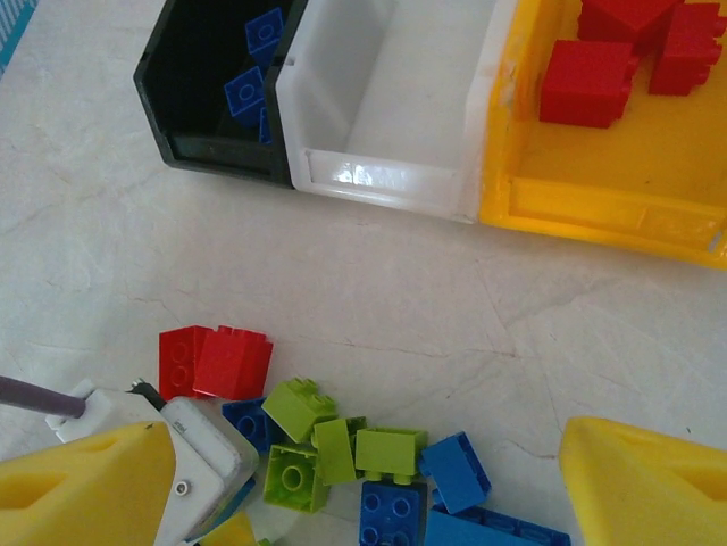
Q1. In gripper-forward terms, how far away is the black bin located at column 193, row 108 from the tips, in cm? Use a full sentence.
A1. The forward offset of the black bin located at column 193, row 108 from the gripper's fingertips along the tool axis is 29.0 cm.

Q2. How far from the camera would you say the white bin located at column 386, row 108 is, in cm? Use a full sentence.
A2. The camera depth at the white bin located at column 386, row 108 is 31.2 cm.

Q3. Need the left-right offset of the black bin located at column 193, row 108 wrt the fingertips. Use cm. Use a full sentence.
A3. Compared with the fingertips, the black bin located at column 193, row 108 sits off to the side by 12.8 cm left.

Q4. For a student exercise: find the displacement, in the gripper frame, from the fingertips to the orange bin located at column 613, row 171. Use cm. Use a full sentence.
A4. I can touch the orange bin located at column 613, row 171 with my fingertips by moving 14.1 cm right, 1.5 cm up and 18.1 cm forward.

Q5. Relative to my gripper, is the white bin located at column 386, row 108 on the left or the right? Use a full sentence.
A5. Aligning the TCP with the white bin located at column 386, row 108 requires a shift to the right.

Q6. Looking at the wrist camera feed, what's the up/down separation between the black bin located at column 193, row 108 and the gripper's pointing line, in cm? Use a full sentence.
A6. On the wrist cam picture, the black bin located at column 193, row 108 is away from where the fingers aim, vertically, by 3.6 cm up.

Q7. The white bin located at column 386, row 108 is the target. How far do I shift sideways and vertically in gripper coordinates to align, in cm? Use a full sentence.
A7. In the gripper's own frame, pointing the fingers straight at the white bin located at column 386, row 108 calls for a shift of 1.7 cm right and 3.9 cm up.

